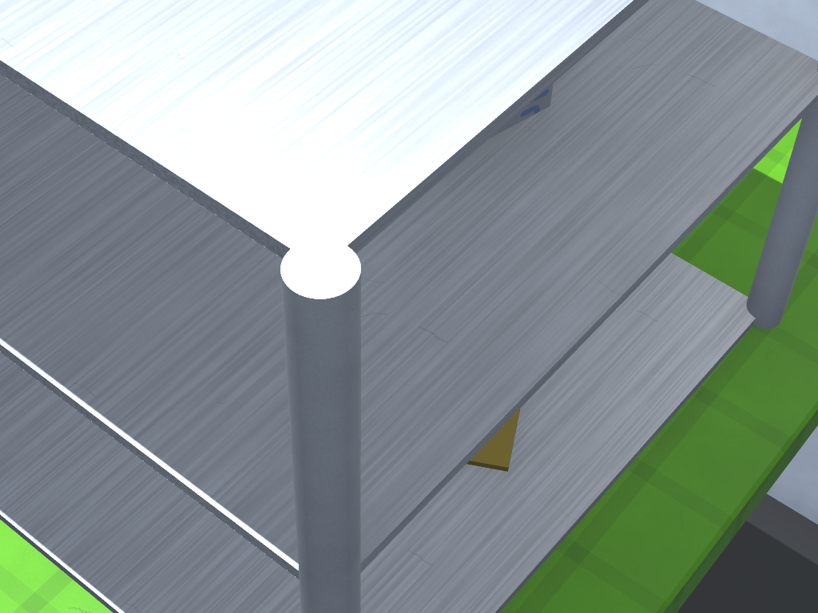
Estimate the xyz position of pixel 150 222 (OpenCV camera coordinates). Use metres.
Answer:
(-0.092, -0.030, 0.541)

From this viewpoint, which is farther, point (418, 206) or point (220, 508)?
point (418, 206)

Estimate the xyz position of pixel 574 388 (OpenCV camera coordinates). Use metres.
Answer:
(0.074, 0.036, 0.680)

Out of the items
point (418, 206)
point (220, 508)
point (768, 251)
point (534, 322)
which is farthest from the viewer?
point (768, 251)

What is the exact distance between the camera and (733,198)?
30.15 inches

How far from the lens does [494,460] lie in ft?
2.133

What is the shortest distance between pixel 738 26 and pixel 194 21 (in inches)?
11.79

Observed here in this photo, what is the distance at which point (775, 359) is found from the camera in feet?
2.296

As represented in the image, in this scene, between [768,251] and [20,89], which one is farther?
[768,251]

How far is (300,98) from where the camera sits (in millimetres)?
372

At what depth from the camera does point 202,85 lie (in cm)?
37.4

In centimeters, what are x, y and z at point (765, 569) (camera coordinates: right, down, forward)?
(33.9, 25.0, 145.2)

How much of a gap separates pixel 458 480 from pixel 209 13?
304 mm

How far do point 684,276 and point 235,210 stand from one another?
0.414m

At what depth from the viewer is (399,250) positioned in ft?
1.757

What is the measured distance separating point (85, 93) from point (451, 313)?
18.2 centimetres

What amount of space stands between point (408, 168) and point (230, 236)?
0.191m

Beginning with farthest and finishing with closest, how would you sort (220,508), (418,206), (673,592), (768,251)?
(768,251)
(673,592)
(418,206)
(220,508)

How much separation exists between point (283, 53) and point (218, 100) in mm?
23

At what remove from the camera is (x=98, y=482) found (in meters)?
0.642

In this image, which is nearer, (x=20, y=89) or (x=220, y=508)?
(x=220, y=508)

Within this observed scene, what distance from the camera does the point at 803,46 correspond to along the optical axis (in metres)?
1.142

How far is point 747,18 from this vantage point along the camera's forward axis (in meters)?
1.159
